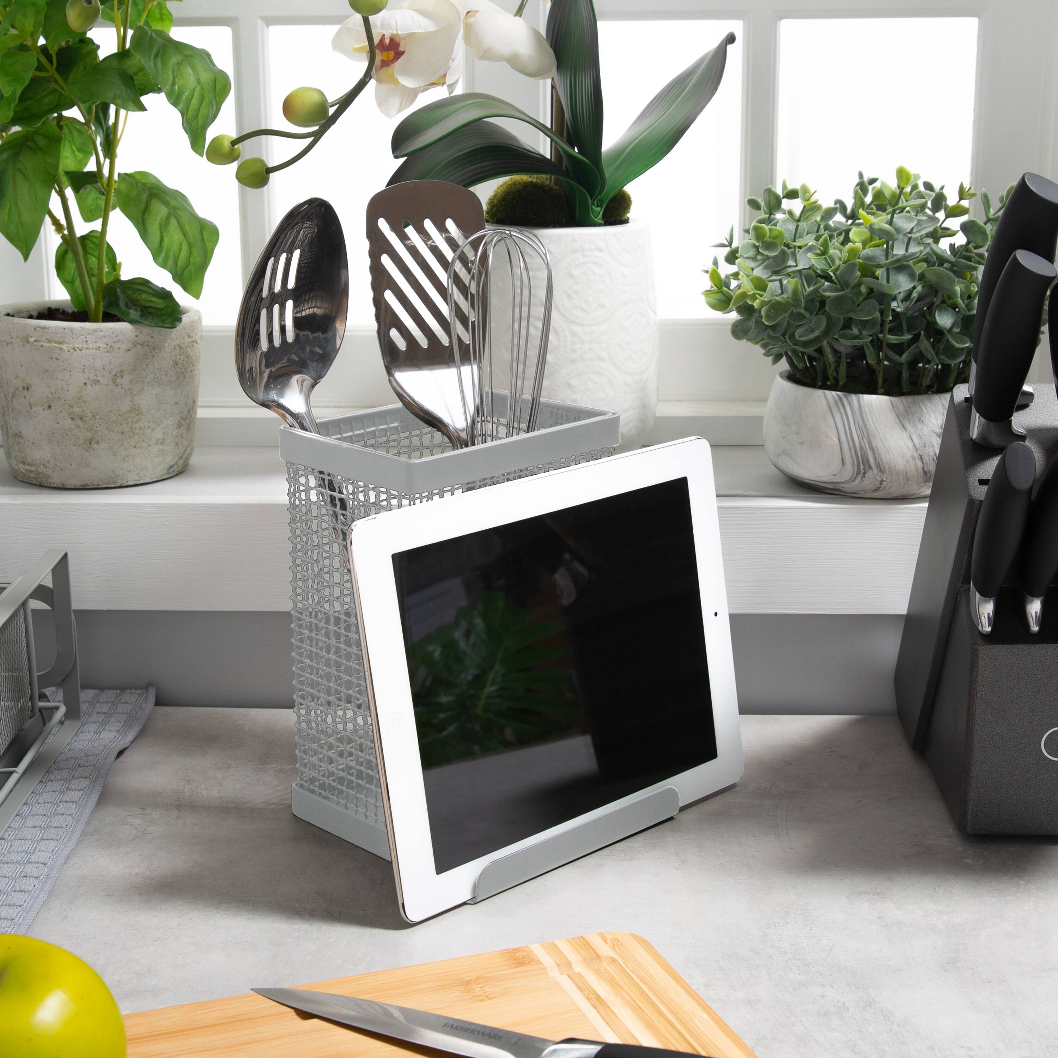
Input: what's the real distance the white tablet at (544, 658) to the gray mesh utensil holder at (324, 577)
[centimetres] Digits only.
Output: 12.8
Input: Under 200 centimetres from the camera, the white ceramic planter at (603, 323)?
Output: yes
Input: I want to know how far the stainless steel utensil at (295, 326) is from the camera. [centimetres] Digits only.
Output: 94.3
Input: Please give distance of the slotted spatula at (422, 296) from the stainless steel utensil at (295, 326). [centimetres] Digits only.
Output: 7.1
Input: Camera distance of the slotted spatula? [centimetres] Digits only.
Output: 93.4
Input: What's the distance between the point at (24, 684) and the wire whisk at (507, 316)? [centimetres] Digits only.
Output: 34.9
